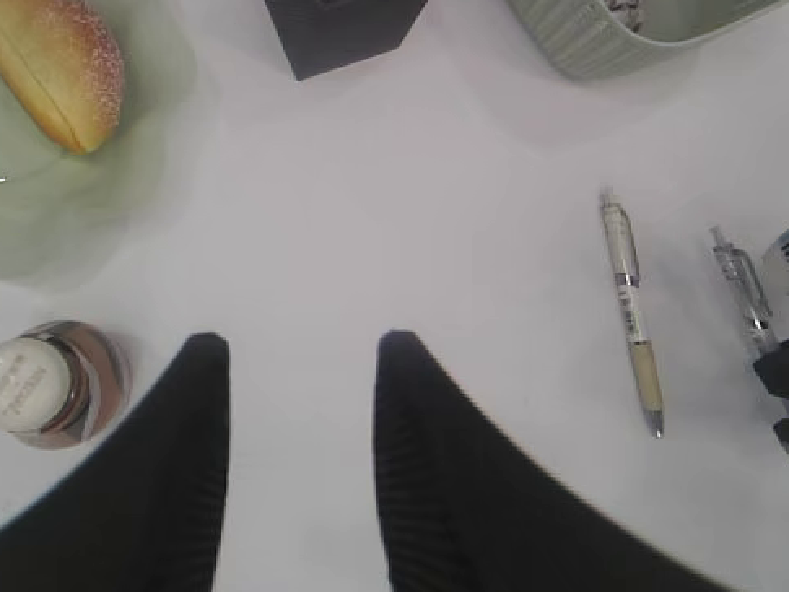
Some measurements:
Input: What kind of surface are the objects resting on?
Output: A plain white tabletop
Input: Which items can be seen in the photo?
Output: Two pens, a jar with a light lid, a bread-like item on a green dish, a dark boxy object, a grey-green container, and partly visible items at the right edge
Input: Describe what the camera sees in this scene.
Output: The camera looks down at a white surface with two dark gripper fingers reaching in from the bottom edge. A bread-like item sits on a pale green dish at the upper left, with a jar below it, while two pens lie on the right. A dark boxy object and part of a grey-green container are at the top edge.
Input: Is the point at (30, 383) leftward or rightward of the gripper?
Output: left
